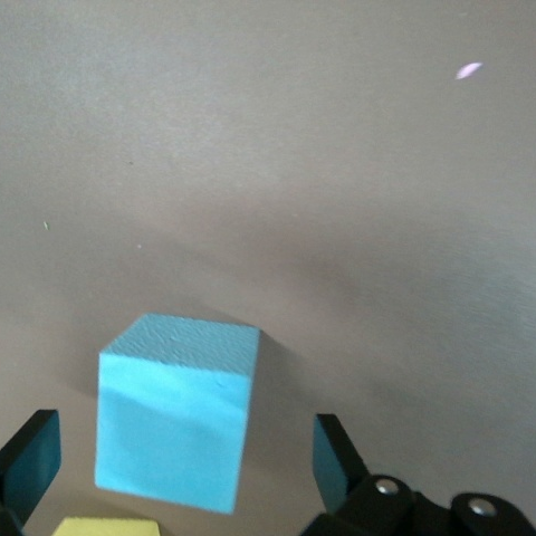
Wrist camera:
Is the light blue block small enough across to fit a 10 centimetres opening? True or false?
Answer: True.
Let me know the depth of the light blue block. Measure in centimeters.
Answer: 16.2
